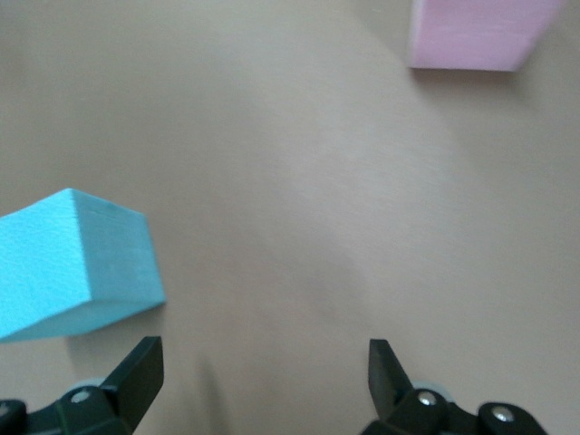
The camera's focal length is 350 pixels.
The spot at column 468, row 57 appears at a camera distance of 20.6 cm.
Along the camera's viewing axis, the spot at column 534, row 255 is 18.5 cm out.
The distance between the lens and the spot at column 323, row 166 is 22.0 cm.
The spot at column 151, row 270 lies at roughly 21.8 cm from the camera.
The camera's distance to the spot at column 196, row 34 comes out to 25.8 cm.
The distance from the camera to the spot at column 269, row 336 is 20.4 cm.
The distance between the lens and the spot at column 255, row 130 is 23.4 cm.
